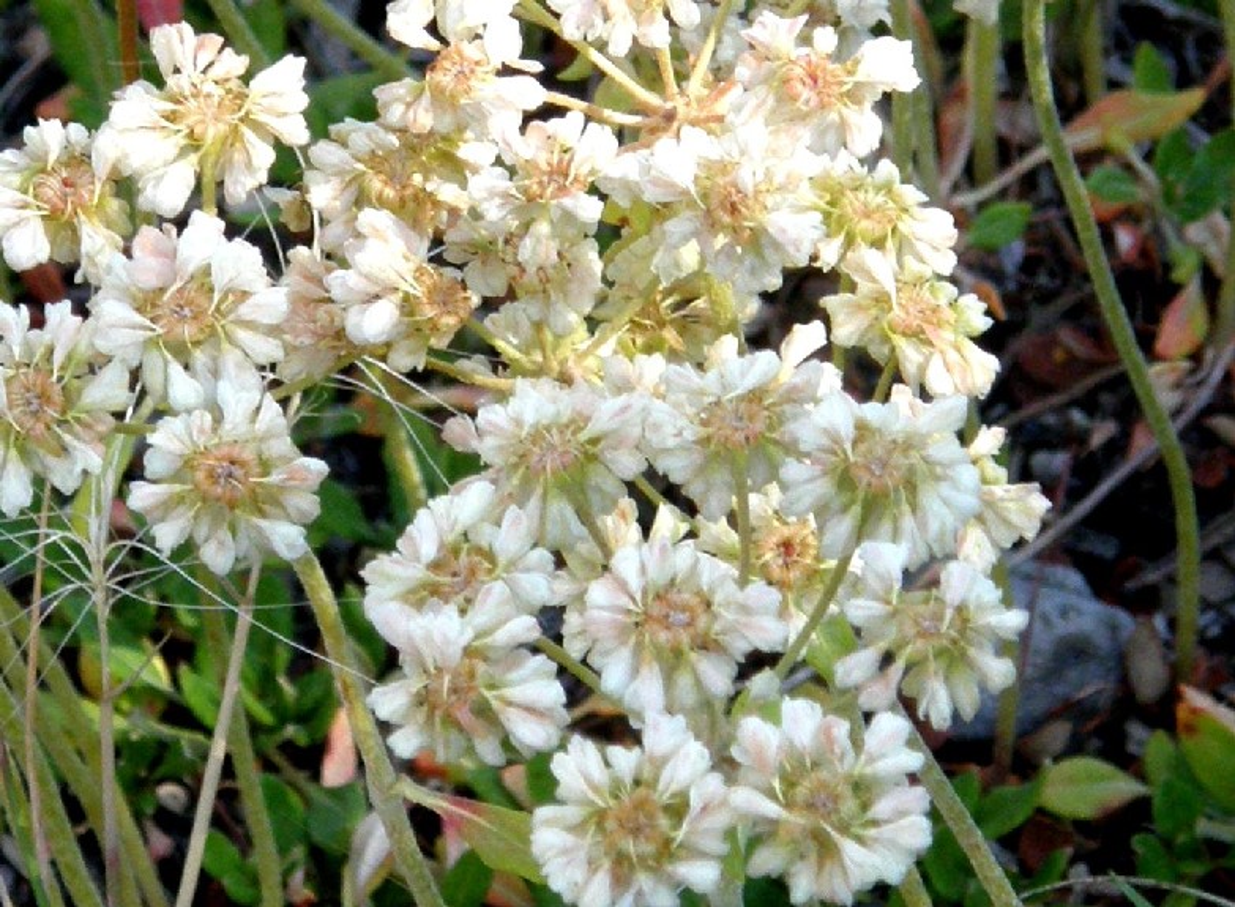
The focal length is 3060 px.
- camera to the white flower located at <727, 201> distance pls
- 12.9 inches.
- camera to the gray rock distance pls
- 17.5 inches.
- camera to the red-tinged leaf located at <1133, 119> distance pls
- 18.5 inches.
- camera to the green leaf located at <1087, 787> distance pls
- 16.3 inches.
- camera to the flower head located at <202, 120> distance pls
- 13.4 inches.
